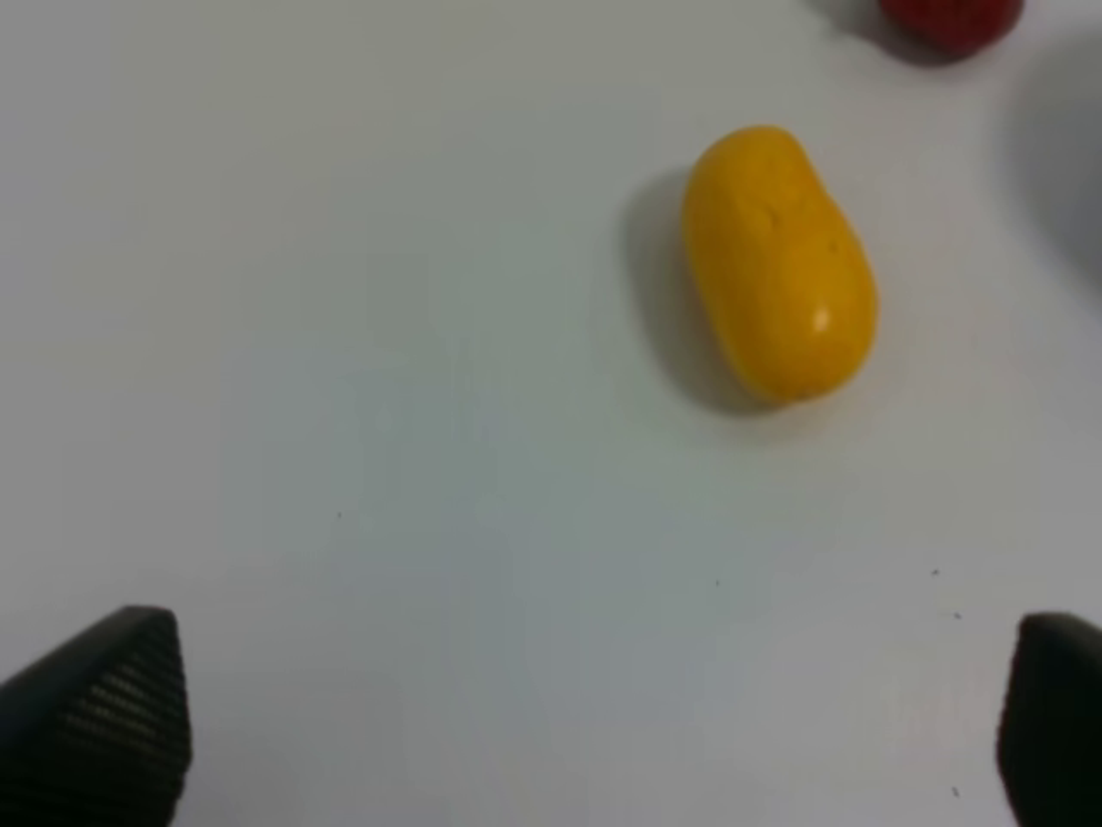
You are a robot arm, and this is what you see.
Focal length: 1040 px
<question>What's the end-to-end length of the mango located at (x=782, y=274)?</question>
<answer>~10.1 centimetres</answer>
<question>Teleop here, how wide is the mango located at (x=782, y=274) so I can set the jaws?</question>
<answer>~5.7 centimetres</answer>
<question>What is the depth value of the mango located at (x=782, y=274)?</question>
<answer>~35.8 centimetres</answer>
